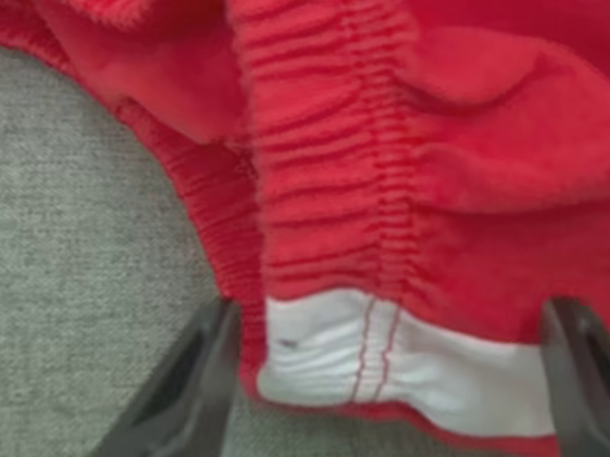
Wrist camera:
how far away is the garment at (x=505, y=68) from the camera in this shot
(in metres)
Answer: Roughly 0.097 m.
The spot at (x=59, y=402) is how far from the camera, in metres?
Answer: 0.120 m or so.
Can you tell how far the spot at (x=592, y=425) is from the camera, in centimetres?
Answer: It's 7.7 cm away.
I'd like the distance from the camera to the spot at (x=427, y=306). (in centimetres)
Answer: The camera is 10.1 cm from the spot at (x=427, y=306).
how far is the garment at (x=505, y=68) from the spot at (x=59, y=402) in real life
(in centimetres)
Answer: About 8.4 cm, straight-line.
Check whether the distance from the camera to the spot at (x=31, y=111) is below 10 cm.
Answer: Nope
